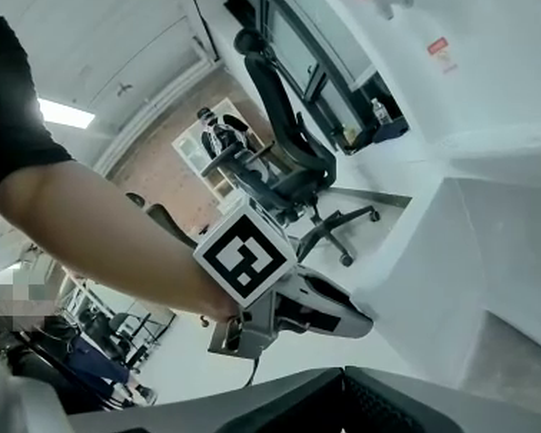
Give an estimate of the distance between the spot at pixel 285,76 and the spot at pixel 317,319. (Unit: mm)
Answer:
2646 millimeters.
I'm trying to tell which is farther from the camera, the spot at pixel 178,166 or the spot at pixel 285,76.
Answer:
The spot at pixel 178,166.
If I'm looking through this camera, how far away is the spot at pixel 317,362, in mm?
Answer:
673 millimeters.
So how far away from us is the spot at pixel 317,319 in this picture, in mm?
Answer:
189 millimeters.
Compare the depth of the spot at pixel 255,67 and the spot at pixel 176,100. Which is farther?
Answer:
The spot at pixel 176,100.
